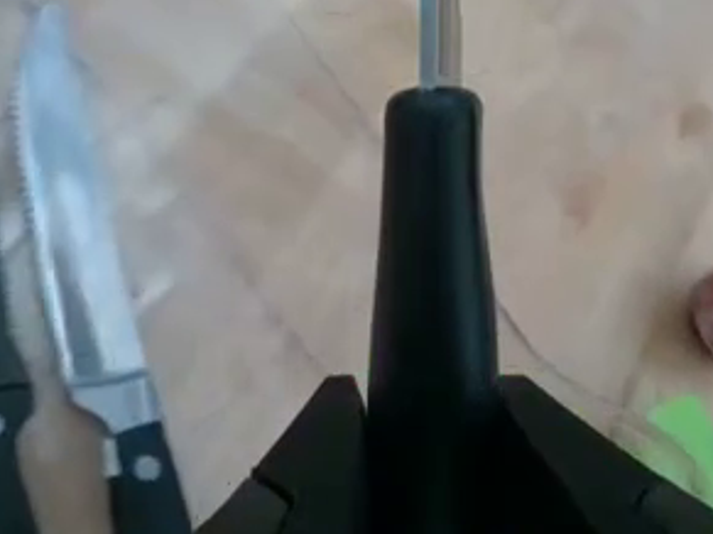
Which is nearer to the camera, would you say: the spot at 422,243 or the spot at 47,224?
The spot at 422,243.
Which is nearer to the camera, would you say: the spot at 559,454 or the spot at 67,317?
The spot at 559,454.
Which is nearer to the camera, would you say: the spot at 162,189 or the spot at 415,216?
The spot at 415,216.
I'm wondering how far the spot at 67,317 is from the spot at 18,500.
47 millimetres.
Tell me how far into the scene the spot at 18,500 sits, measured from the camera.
191 millimetres.
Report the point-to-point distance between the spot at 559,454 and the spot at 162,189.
181 millimetres.
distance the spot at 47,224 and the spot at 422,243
154 millimetres.
